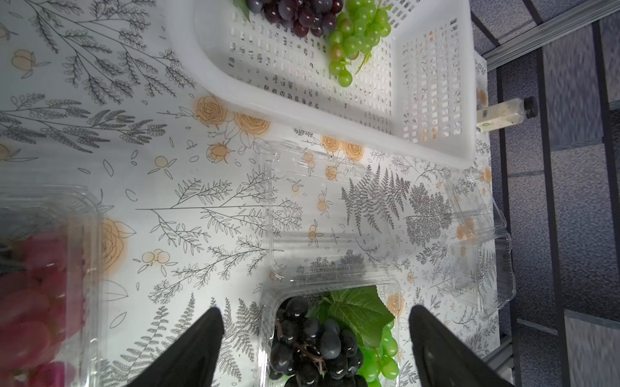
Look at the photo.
Prompt: Is pixel (388,223) or pixel (81,244) the nearer one?
Response: Pixel (81,244).

Prompt: Range to pixel (157,120)?
Response: Roughly 19.1 centimeters.

Prompt: Compare the depth of pixel (471,188) and pixel (84,36). Which is farther?
Response: Pixel (471,188).

Prompt: what depth is pixel (152,132) at
Response: Roughly 18.9 centimeters.

